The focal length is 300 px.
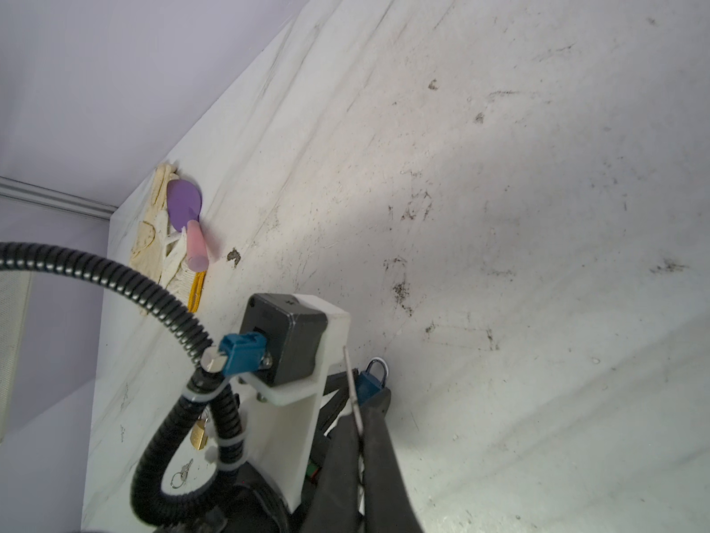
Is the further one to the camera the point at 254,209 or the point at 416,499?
the point at 254,209

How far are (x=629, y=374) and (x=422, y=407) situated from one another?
0.124 meters

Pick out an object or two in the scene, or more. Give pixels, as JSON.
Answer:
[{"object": "key", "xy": [349, 369]}]

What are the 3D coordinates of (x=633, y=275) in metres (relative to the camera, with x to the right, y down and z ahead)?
(0.154, 0.005, 0.163)

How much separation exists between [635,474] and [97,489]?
0.787 m

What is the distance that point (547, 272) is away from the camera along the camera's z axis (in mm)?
188

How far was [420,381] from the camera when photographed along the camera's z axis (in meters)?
0.227

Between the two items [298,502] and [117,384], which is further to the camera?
[117,384]

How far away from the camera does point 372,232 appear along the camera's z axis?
10.70 inches

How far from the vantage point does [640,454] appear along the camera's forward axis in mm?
154

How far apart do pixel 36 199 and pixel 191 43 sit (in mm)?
569

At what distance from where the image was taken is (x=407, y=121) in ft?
0.872

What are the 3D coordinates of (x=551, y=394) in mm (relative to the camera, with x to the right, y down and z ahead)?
(117, 71, 179)

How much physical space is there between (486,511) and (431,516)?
39 mm

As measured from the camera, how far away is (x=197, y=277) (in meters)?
0.430

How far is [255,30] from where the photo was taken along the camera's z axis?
0.424 m

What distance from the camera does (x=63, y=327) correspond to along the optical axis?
0.666m

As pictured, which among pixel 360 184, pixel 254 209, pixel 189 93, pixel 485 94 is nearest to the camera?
pixel 485 94
